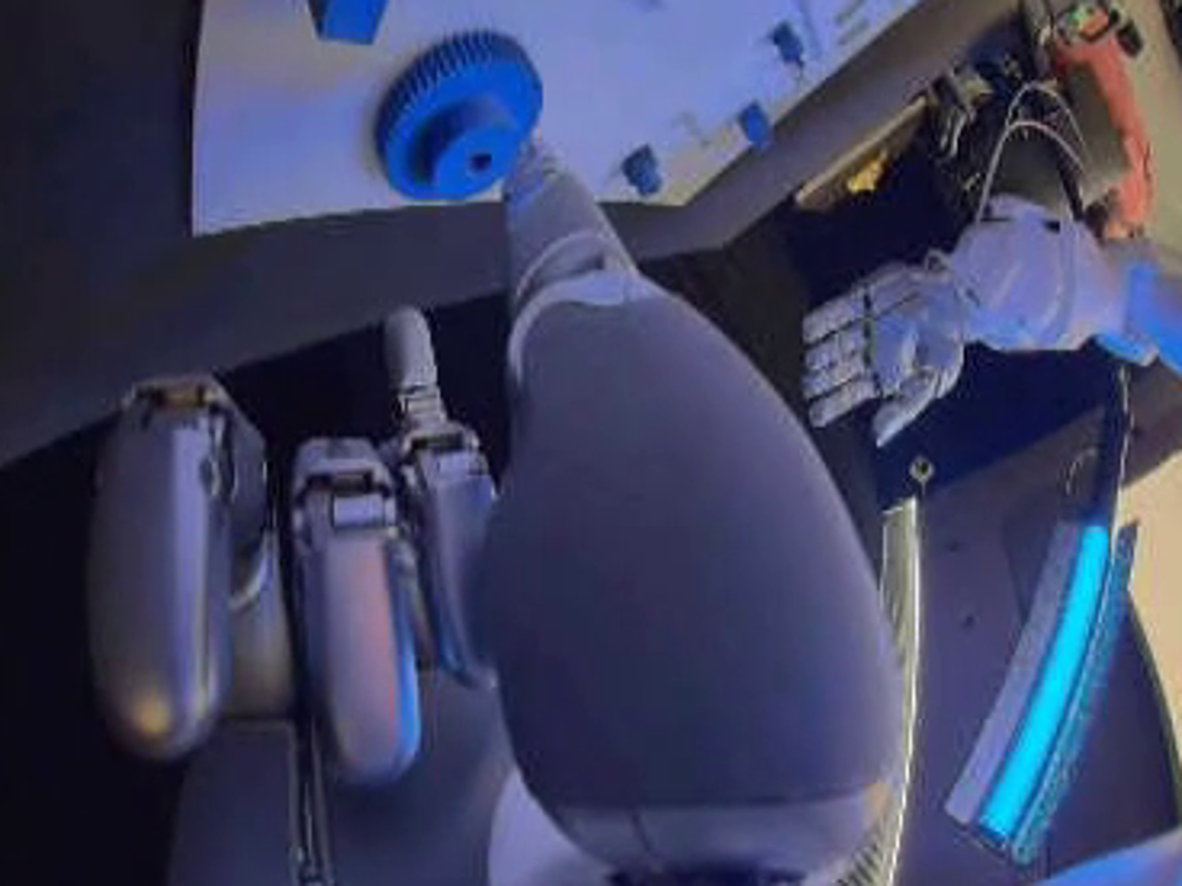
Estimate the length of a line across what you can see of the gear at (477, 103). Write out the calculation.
Physical size ≈ 5.7 cm
Edge pixels: (393, 187), (525, 56)
Size in the image = √((525 - 393)² + (187 - 56)²) = 186 px
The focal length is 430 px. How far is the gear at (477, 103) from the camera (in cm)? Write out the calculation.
Distance = focal length × physical size / size in the image = 430 × 5.7 / 186 = 13.2 cm
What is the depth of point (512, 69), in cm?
12.3
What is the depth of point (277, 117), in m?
0.102
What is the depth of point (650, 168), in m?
0.241
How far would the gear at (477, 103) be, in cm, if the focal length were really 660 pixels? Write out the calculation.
Distance = focal length × physical size / size in the image = 660 × 5.7 / 186 = 20.2 cm
